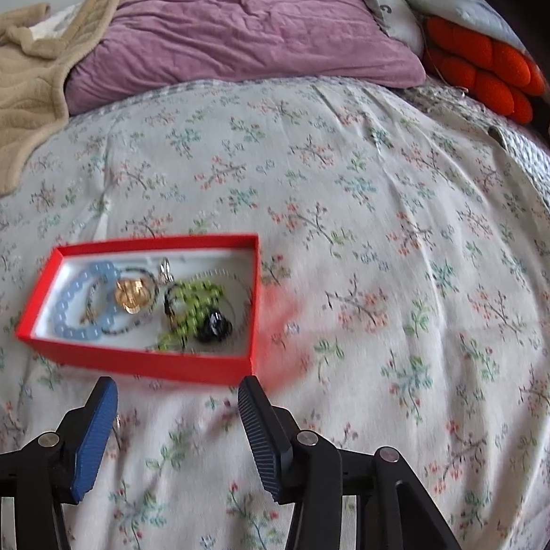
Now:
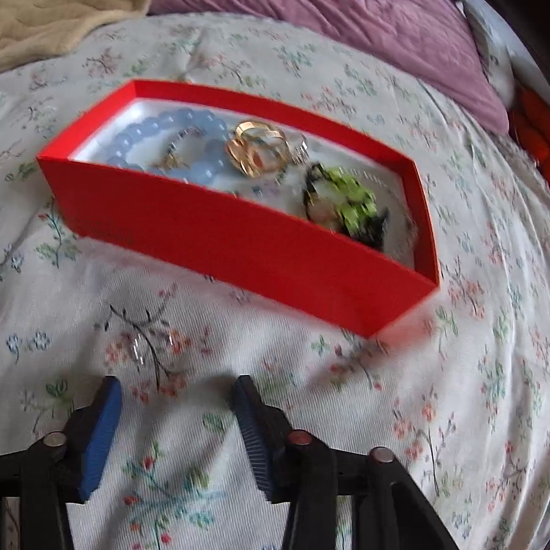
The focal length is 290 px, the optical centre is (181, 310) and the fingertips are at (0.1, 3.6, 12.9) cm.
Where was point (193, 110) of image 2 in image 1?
[98, 262]
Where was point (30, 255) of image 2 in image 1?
[35, 385]
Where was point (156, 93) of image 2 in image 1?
[75, 252]
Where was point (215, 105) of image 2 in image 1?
[112, 251]
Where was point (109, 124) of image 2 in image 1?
[51, 290]
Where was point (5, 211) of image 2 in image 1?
[11, 357]
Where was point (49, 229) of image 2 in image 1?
[41, 365]
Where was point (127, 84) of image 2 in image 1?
[53, 254]
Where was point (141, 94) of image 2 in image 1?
[66, 255]
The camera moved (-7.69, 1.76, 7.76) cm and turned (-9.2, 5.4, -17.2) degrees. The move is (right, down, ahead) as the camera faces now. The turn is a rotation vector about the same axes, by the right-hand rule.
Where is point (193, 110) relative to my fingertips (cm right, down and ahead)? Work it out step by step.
Match in image 1: (98, 262)
Lens distortion: large, but it has little effect on this depth
With the camera's turn undone = (98, 262) rotated by (9.2, -5.4, 17.2) degrees = (90, 182)
Parallax in x = 90 − 193 = -103 px
Pixels from centre = 90 − 181 = -91 px
Depth = (focal length × move right − pixels from centre × move ahead) / parallax = (290 × (-7.69) − (-91) × 7.76) / (-103) = (-2230.1 − (-706.16)) / (-103) = -1523.94 / (-103) = 14.8 cm
Right of the camera ≈ 0.8 cm
Down from the camera ≈ -12.3 cm
Offset = (right, down, depth) − fingertips = (0.8, -12.3, 14.8) − (0.1, 3.6, 12.9) = (0.7, -15.9, 1.9) cm
Would the fingertips close on that exact spot? no
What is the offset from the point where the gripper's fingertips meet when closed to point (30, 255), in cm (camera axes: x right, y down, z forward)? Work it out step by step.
Match in image 1: (35, 385)
Lens distortion: too large to triangulate
Estimated depth ≈ 14.5 cm
Right of the camera ≈ -8.5 cm
Down from the camera ≈ -3.1 cm
Offset = (right, down, depth) − fingertips = (-8.5, -3.1, 14.5) − (0.1, 3.6, 12.9) = (-8.6, -6.7, 1.6) cm
Would the fingertips close on that exact spot? no
